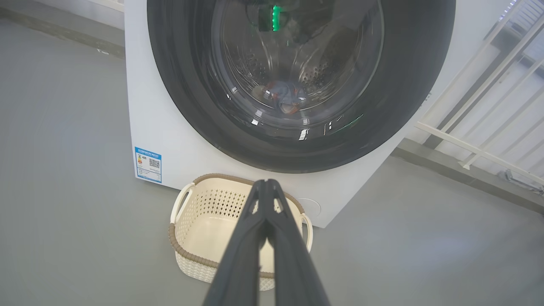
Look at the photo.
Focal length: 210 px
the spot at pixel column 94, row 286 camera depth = 14.7 inches.
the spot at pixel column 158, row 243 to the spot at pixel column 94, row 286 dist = 5.2 inches.
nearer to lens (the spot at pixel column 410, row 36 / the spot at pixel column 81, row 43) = The spot at pixel column 410, row 36.
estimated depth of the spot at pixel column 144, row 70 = 15.2 inches.
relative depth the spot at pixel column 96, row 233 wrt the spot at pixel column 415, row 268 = -8.3 inches.
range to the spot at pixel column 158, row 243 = 18.7 inches.
